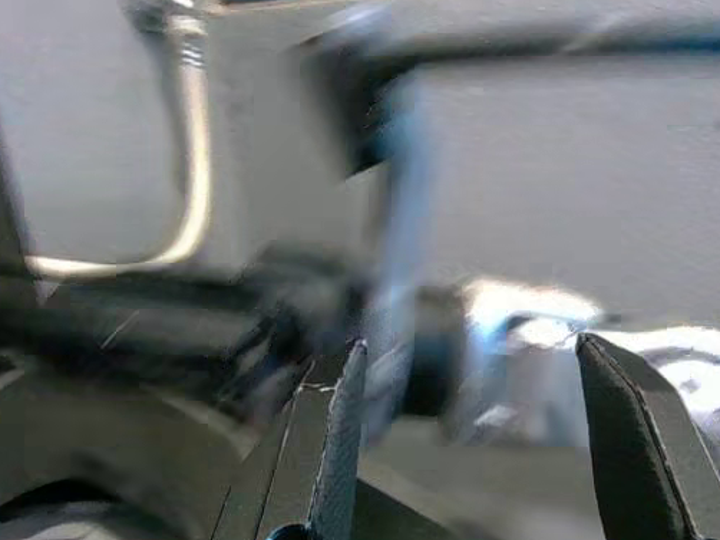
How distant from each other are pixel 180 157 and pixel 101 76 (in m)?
0.12

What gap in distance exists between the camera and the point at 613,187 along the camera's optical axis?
527 millimetres

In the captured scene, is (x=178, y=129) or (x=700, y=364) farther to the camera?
(x=178, y=129)

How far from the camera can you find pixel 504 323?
0.567 feet

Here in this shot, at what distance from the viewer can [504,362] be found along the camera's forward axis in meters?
0.17

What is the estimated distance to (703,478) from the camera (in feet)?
0.23

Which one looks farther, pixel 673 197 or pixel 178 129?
pixel 178 129

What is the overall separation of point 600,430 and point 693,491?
0.081ft

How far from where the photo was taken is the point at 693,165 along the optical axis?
48.9 centimetres

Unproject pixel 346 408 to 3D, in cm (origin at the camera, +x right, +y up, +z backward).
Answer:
(-0.2, -2.1, -8.9)

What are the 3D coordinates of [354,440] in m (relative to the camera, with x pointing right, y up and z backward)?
(-0.001, -0.027, -0.092)

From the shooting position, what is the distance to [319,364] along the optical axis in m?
0.10

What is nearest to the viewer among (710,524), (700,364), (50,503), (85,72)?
(710,524)

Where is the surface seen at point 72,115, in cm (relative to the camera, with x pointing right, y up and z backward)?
(-29.5, 15.9, -62.3)

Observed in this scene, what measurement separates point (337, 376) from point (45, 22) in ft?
2.10

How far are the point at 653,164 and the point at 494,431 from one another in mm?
418

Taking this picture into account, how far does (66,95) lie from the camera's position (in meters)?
0.62

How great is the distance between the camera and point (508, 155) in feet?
1.86

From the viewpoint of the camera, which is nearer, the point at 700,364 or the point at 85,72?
the point at 700,364

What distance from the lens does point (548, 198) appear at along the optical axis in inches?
21.98

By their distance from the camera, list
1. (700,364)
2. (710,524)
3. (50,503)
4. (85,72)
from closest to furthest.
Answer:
(710,524)
(700,364)
(50,503)
(85,72)

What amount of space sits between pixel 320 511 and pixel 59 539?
43.8cm

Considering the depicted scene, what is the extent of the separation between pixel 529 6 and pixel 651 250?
24.8cm
